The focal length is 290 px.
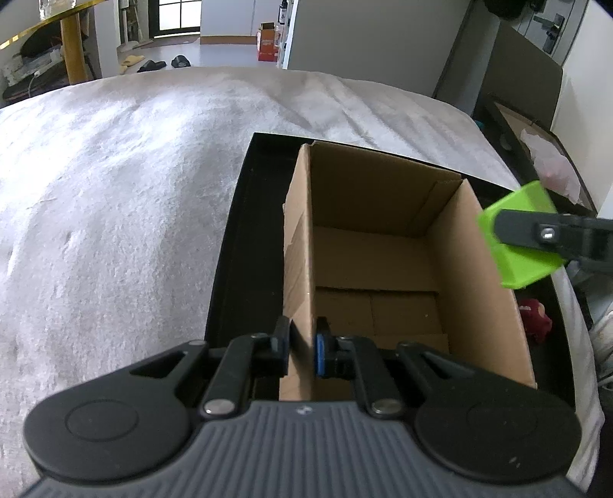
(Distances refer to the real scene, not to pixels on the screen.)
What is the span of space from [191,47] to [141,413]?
2.948 metres

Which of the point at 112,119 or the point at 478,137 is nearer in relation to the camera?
the point at 112,119

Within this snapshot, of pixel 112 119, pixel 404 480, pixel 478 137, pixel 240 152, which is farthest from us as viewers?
pixel 478 137

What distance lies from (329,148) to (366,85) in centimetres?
53.0

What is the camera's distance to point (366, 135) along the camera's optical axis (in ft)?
1.510

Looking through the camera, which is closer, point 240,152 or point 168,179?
point 168,179

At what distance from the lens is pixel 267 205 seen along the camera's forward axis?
0.300 metres

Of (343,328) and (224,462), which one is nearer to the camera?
(224,462)

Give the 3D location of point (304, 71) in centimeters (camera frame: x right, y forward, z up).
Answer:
(0.4, 60.1, 44.9)

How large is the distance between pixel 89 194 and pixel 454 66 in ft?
6.166

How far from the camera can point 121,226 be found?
0.260 meters

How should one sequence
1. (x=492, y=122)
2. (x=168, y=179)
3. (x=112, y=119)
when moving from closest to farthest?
(x=168, y=179) → (x=112, y=119) → (x=492, y=122)

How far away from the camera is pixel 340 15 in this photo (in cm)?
111.2

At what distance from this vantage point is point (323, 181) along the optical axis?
23.1 centimetres

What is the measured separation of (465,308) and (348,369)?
0.560ft

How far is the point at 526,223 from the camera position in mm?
115

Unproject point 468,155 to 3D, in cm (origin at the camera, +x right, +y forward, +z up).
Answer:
(34.0, 49.2, 20.2)

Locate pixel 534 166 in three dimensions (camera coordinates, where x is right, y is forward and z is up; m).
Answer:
(0.557, 0.495, 0.210)

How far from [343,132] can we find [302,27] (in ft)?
4.064

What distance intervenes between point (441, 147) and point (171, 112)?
0.507 metres

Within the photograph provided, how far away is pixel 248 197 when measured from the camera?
0.988 feet

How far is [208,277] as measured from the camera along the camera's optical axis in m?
0.245

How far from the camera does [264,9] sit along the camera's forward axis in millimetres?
1864
